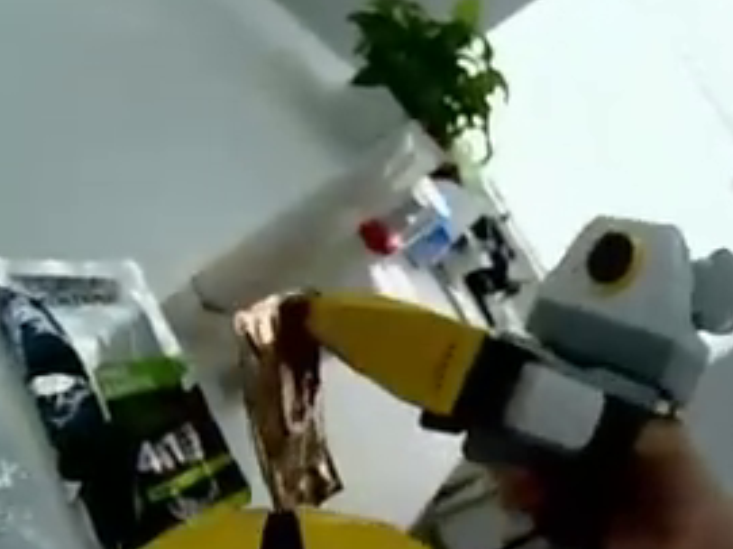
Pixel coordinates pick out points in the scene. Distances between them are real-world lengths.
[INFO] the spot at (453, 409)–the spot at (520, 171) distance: 240.9 centimetres
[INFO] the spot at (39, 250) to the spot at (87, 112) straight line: 15.7 centimetres
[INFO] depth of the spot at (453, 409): 16.0 centimetres
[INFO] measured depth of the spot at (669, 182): 224.2 centimetres
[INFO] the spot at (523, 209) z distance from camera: 242.9 centimetres
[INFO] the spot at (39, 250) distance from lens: 26.7 centimetres
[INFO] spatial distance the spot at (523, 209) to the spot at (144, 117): 217.2 centimetres
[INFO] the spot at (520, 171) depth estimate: 242.7 centimetres
